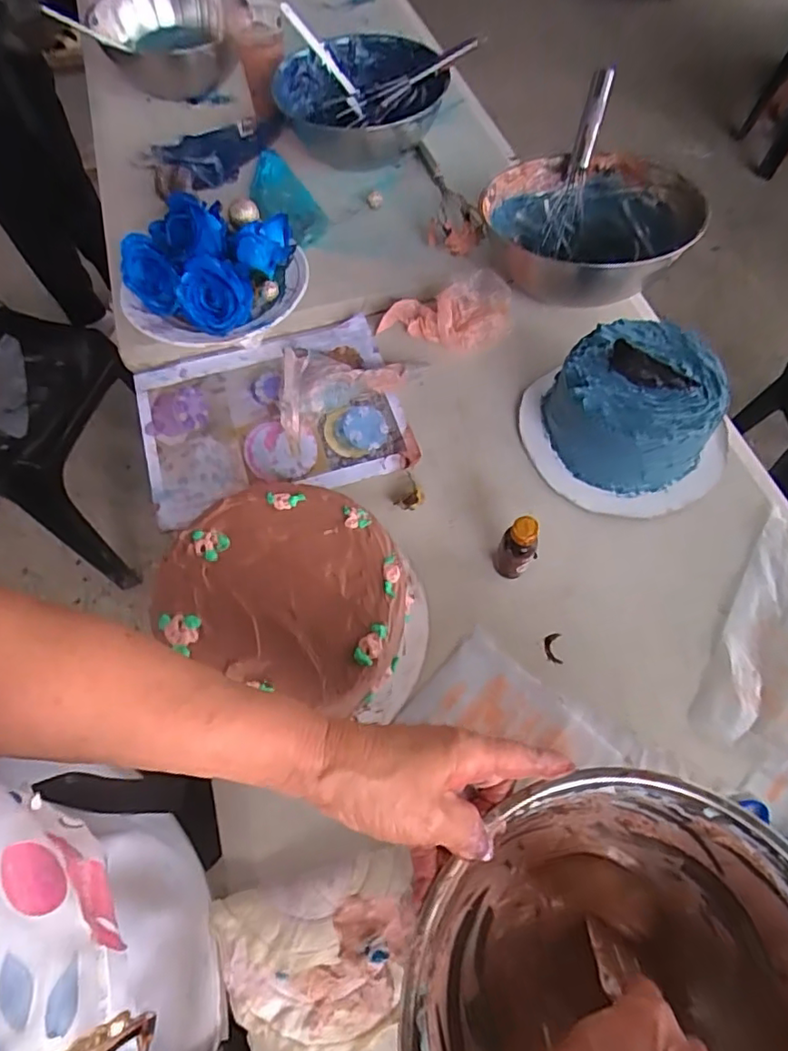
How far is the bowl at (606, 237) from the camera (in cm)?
68.6
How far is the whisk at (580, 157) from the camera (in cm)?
70.0
